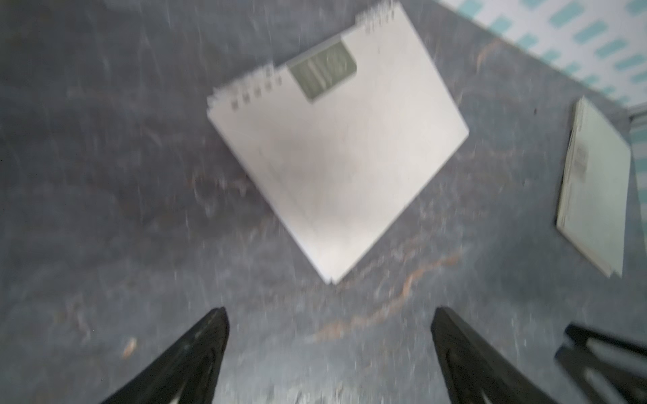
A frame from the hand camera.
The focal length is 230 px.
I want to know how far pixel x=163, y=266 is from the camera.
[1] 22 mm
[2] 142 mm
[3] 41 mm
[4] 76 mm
2
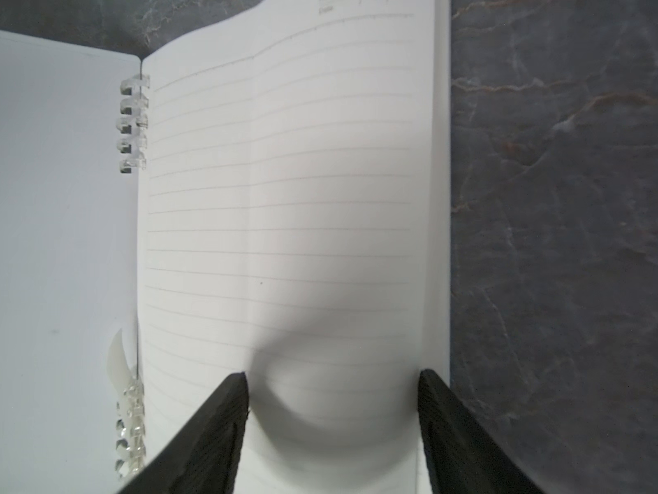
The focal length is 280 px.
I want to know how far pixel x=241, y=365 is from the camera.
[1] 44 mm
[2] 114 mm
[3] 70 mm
2
